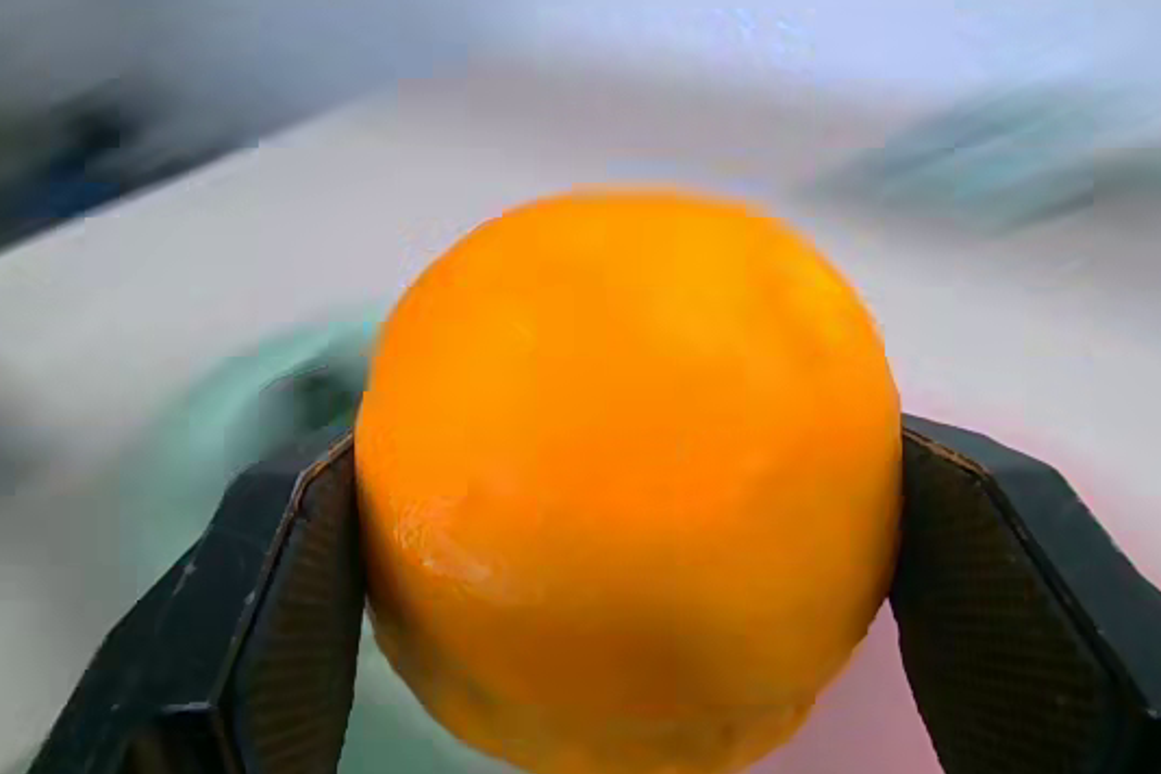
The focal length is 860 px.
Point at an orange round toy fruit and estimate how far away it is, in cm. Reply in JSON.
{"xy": [627, 435], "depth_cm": 7.5}
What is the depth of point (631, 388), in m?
0.076
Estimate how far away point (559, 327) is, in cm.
8.0
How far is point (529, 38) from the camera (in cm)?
81.3
